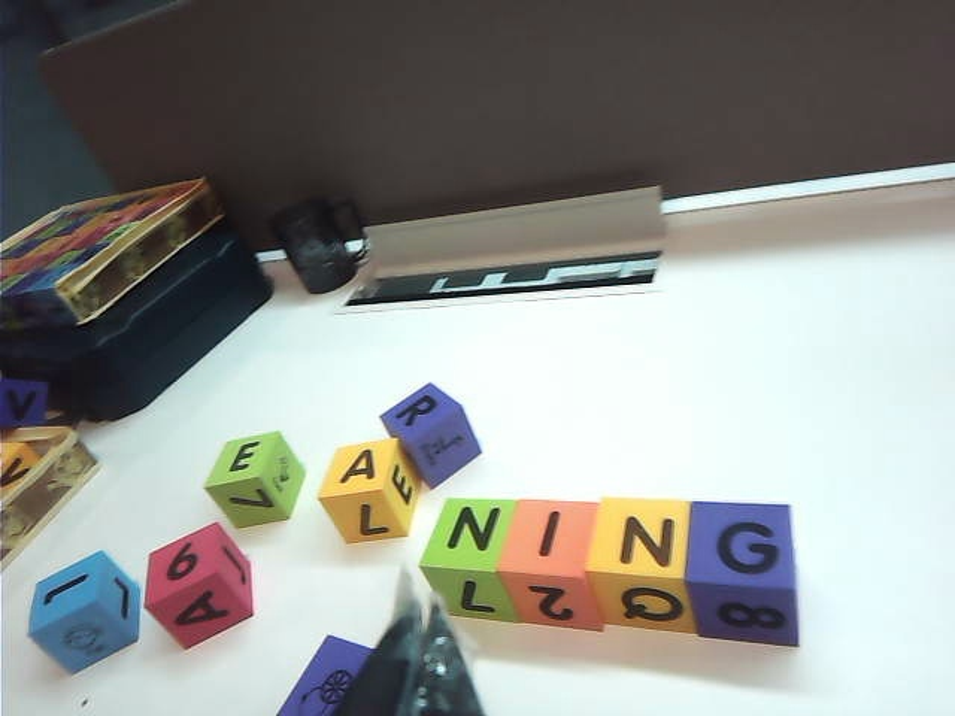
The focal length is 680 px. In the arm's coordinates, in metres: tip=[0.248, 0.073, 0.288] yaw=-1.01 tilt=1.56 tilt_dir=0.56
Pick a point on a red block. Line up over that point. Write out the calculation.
Red block: pixel (199, 583)
Where the gripper would land: below the picture
Error right in the picture ≈ -0.268 m
Error up in the picture ≈ 0.244 m
Picture right, in the arm's axes = (cos(yaw), sin(yaw)) = (cos(-1.01), sin(-1.01)) = (0.532, -0.847)
Picture up, in the arm's axes = (-sin(yaw), cos(yaw)) = (0.847, 0.532)
Move = error right * picture right + error up * picture up = -0.268 * (0.532, -0.847) + 0.244 * (0.847, 0.532) = (0.064, 0.357) m
New position = tip + move = (0.248, 0.073) + (0.064, 0.357) = (0.312, 0.430) m
Length of the move = sqrt(0.064^2 + 0.357^2) = 0.363 m
Lined up before moving (within 0.02 m)? 0.363 >= 0.02, so no
